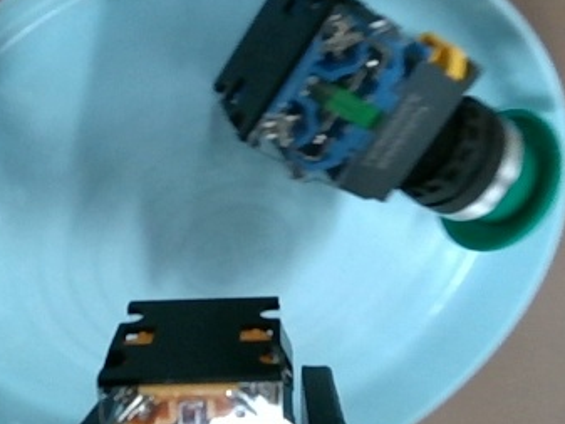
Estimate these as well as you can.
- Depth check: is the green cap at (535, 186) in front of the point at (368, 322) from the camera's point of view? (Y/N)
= Y.
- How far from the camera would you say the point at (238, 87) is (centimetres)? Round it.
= 14
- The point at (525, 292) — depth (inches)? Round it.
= 8
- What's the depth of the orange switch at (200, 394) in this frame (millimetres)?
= 111
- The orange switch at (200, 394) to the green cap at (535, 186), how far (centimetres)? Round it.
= 9
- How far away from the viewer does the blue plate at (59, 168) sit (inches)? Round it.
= 6
